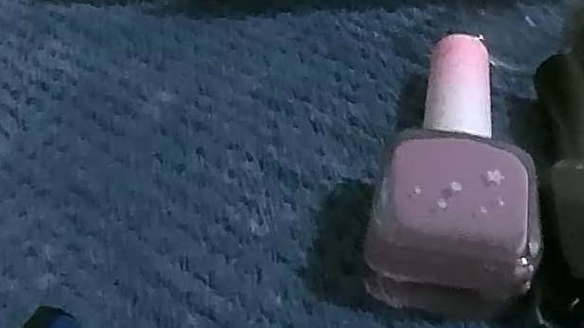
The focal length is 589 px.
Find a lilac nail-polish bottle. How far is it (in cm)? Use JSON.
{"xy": [455, 199], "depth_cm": 11.7}
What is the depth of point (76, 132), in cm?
15.2
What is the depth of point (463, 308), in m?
0.12
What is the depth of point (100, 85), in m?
0.17
